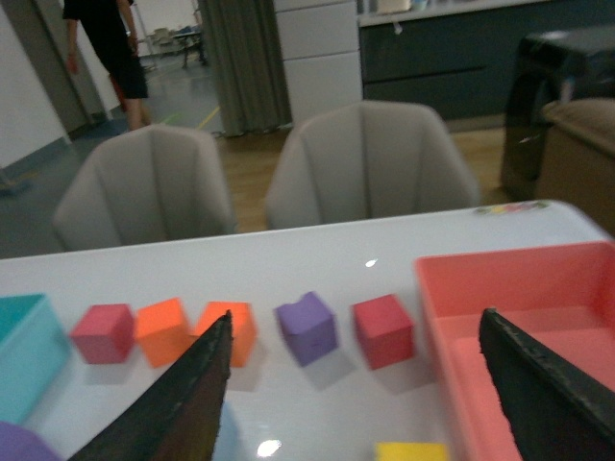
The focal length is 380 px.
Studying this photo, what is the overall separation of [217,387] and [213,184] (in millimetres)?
878

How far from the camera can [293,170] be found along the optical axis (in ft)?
2.964

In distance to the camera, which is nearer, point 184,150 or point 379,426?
point 379,426

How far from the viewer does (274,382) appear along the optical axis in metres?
0.484

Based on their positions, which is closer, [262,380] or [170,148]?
[262,380]

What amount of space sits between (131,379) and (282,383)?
0.211 metres

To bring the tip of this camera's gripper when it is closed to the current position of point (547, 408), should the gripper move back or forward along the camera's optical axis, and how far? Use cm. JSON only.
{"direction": "back", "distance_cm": 2.5}

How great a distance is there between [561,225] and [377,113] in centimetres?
47.2

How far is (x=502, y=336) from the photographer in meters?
0.090

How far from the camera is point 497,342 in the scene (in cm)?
9.3

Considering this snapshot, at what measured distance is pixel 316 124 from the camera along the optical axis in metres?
0.931

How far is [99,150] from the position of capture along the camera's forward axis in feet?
3.339

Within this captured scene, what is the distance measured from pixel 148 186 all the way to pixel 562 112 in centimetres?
148.5

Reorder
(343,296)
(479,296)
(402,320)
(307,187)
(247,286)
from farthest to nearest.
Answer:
(307,187)
(247,286)
(343,296)
(479,296)
(402,320)

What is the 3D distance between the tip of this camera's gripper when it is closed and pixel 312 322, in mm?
382

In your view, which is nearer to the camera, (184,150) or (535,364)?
(535,364)

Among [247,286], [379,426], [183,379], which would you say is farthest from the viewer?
[247,286]

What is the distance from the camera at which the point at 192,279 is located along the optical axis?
2.262 ft

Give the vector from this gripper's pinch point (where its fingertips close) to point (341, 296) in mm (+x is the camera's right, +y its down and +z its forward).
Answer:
(44, 72, 493)

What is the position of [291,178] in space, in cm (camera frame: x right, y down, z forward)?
(-3.9, -13.3, 89.8)

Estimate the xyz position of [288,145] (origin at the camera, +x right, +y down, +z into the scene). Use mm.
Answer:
(-47, -218, 930)

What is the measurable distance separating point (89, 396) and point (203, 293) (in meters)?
0.218

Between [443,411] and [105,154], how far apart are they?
994 millimetres

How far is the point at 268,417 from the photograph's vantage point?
0.445 m

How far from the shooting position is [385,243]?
2.292ft

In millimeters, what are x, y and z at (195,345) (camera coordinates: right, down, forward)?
(-25, 25, 85)

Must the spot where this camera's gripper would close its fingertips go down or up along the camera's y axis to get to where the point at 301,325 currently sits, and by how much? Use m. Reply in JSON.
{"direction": "down", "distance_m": 0.088}
